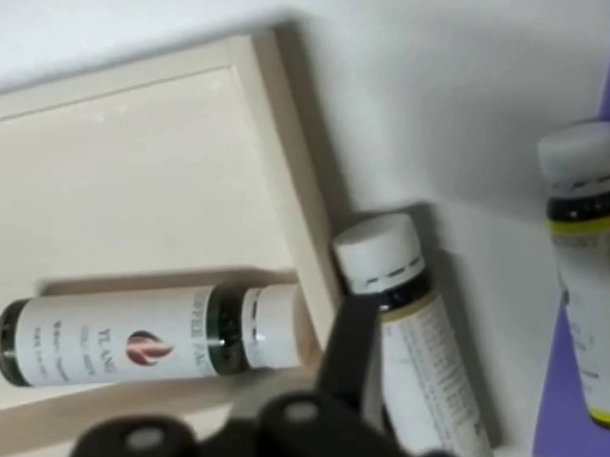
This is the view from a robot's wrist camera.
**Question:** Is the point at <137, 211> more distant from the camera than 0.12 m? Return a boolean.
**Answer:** True

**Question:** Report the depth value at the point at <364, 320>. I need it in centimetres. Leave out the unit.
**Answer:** 14.5

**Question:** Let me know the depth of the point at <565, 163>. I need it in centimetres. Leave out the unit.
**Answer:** 20.7

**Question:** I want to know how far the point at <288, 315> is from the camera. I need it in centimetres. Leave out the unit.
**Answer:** 22.8

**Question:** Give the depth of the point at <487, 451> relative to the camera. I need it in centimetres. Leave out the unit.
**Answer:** 23.9

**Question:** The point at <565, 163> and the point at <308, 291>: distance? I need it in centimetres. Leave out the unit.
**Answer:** 7.0

